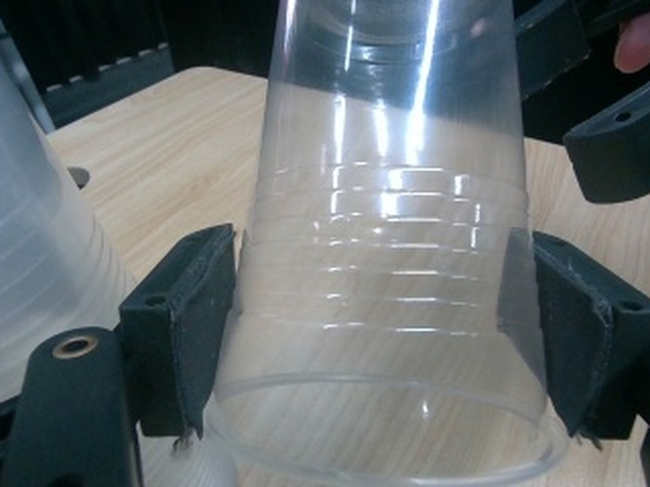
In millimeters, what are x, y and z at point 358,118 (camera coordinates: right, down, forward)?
(6, -23, 81)

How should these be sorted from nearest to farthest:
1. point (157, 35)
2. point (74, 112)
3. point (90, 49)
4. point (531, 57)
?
point (531, 57) < point (74, 112) < point (90, 49) < point (157, 35)

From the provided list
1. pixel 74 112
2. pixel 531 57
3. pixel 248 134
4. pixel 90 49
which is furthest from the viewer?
pixel 90 49

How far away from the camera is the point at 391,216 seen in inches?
3.05

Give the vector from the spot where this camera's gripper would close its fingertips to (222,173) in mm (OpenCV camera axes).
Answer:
(-93, -64, 243)

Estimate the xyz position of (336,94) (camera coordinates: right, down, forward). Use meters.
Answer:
(0.002, -0.028, 0.082)

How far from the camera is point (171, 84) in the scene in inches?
19.61

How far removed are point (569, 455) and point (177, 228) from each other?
0.850ft

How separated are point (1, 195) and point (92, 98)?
7.207 feet

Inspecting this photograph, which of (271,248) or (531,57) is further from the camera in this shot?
(531,57)

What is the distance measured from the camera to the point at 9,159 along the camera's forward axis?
74mm

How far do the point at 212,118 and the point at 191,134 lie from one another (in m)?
0.035

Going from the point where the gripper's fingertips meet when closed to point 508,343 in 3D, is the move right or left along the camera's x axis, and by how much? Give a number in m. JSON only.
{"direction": "right", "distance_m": 0.022}

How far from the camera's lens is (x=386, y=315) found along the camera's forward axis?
7.5 cm

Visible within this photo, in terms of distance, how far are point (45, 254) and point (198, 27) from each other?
1.457m

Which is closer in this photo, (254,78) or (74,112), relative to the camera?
(254,78)

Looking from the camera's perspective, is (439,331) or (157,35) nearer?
(439,331)

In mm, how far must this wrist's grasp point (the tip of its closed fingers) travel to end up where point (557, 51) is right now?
106

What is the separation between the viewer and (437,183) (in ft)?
0.259

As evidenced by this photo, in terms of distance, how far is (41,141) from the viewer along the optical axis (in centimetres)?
8.3

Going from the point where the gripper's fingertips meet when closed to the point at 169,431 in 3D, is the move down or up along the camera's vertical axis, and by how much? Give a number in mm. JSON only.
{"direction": "down", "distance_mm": 25}

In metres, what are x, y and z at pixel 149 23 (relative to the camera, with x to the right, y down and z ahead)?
(-0.881, -1.107, 2.211)

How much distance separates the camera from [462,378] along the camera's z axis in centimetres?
7.4

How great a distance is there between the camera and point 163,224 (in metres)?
0.310

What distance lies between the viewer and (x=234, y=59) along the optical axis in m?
1.359

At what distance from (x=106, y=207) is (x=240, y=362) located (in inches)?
11.44

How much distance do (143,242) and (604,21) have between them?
10.76 inches
